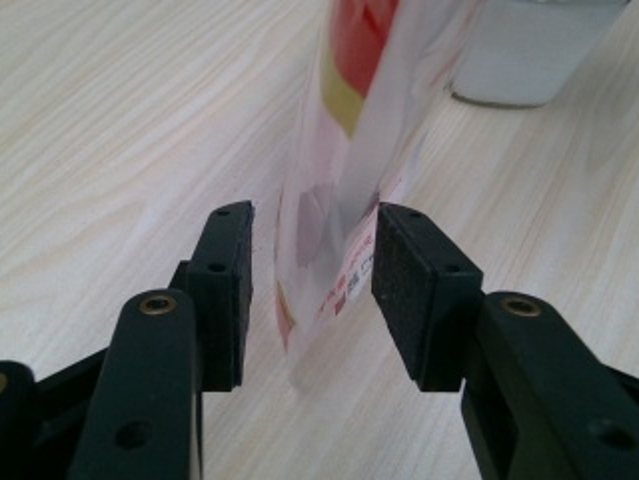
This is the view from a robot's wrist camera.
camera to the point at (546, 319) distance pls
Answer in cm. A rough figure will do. 7
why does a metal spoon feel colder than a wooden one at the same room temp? Metal conducts heat away from your hand faster than wood does.
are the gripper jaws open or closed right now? open
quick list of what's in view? black gripper jaws, plastic packet with red and yellow print, white object at the top right, light wood-grain surface
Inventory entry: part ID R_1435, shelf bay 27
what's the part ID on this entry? The part ID is R_1435.
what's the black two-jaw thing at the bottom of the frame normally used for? gripping and picking up objects
